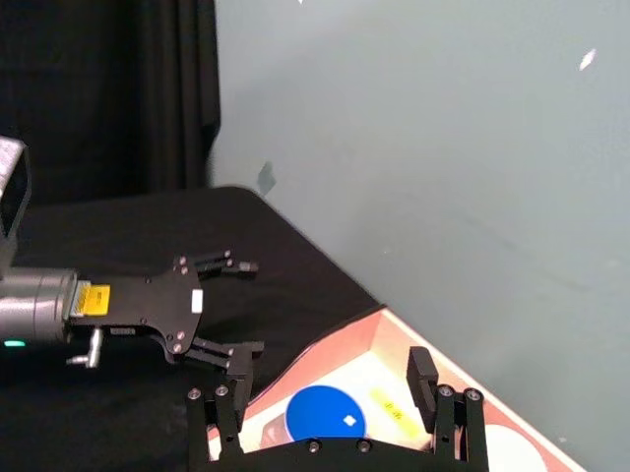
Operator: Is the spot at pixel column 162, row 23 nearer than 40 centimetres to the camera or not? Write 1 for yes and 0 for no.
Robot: 0
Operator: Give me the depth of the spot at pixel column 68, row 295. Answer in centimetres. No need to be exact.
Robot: Approximately 29 centimetres.
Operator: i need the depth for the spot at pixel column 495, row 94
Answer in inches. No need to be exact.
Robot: Somewhere near 15 inches.
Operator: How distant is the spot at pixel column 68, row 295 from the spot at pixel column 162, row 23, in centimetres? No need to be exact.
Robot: Straight line: 69 centimetres.
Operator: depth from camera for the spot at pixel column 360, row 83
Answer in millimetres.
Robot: The spot at pixel column 360, row 83 sits about 539 millimetres away.
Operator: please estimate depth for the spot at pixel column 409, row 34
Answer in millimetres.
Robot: Roughly 458 millimetres from the viewpoint.
